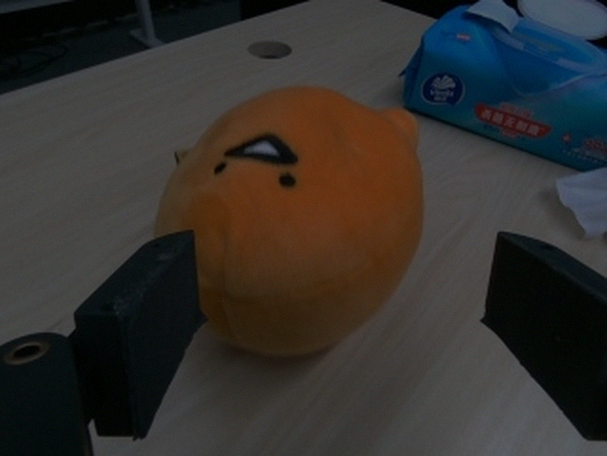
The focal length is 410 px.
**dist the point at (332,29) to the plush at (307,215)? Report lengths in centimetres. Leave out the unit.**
45.2

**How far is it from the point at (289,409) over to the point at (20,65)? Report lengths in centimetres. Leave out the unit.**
217.2

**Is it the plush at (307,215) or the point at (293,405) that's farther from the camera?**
point at (293,405)

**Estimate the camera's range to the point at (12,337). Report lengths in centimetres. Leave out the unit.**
21.2

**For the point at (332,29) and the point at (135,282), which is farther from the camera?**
point at (332,29)

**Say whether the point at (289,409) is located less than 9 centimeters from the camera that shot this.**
No

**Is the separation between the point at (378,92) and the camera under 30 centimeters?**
No

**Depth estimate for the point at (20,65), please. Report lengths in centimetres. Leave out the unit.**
179.6

